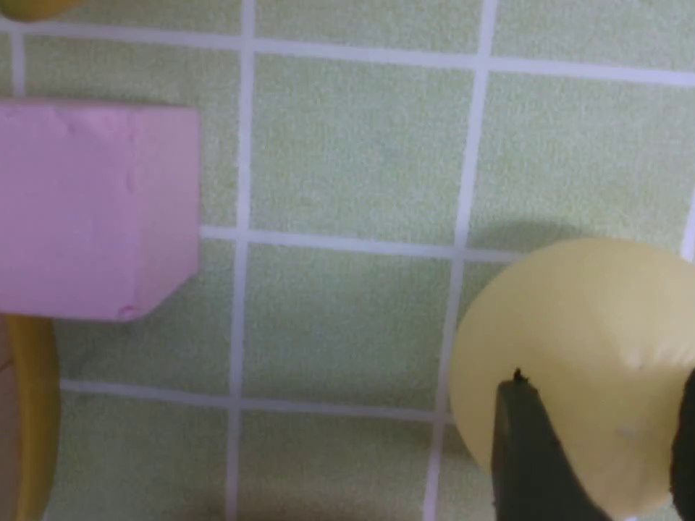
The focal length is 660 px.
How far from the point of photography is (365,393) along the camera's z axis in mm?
152

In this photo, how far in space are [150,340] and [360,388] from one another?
0.050 metres

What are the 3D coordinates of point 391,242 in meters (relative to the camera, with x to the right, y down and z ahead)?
(0.010, -0.004, 0.143)

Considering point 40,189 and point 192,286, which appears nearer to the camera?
point 40,189

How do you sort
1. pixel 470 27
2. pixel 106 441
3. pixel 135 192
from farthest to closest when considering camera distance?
pixel 106 441
pixel 470 27
pixel 135 192

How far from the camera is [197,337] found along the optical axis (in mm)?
151

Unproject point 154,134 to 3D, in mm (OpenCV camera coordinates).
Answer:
(-33, -22, 115)

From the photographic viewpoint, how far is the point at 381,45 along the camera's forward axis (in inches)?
5.27

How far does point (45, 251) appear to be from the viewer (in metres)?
0.111

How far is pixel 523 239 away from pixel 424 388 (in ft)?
0.133

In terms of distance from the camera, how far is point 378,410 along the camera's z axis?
153 millimetres

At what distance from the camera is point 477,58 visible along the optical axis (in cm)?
13.3

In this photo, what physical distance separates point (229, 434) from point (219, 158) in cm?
6.5

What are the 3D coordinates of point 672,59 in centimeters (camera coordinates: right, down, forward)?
(6.4, -4.0, 13.1)

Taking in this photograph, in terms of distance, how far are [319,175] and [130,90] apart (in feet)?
0.142

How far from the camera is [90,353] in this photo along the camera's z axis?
6.04 inches

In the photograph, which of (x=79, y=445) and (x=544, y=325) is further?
(x=79, y=445)

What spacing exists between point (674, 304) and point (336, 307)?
68mm

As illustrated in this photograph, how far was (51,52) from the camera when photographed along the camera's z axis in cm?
13.8

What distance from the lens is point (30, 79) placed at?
14.0 centimetres

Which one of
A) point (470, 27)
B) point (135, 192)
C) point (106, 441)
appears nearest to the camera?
point (135, 192)

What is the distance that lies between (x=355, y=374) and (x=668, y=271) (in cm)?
6.9

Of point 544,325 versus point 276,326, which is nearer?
point 544,325
